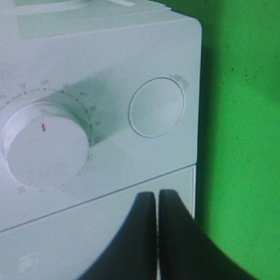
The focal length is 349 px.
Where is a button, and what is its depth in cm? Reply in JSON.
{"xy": [155, 105], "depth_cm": 19.1}
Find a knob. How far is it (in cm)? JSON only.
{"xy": [45, 143], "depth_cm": 15.4}
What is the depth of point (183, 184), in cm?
22.5
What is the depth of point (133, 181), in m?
0.206
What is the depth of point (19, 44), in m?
0.147
